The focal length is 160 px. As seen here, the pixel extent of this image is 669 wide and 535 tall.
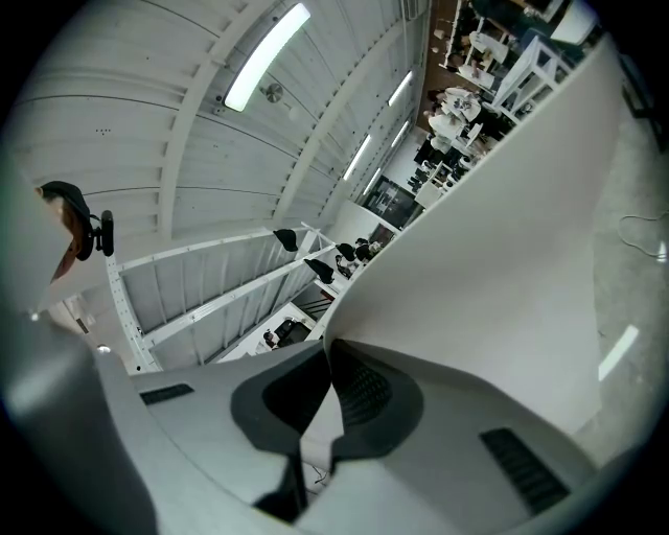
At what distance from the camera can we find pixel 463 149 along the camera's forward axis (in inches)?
77.33

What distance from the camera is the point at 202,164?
1048mm

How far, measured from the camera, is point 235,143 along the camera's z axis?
1.172 m

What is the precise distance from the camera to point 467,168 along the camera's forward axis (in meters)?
2.273

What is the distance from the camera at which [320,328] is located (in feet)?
2.494
